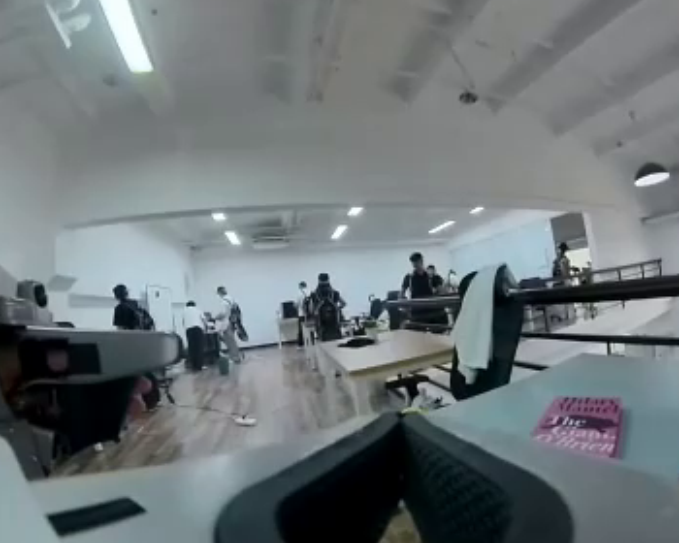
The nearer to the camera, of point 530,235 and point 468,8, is point 468,8.
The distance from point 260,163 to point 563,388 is 3.35 meters.
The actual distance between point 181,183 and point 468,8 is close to 3.40 meters.
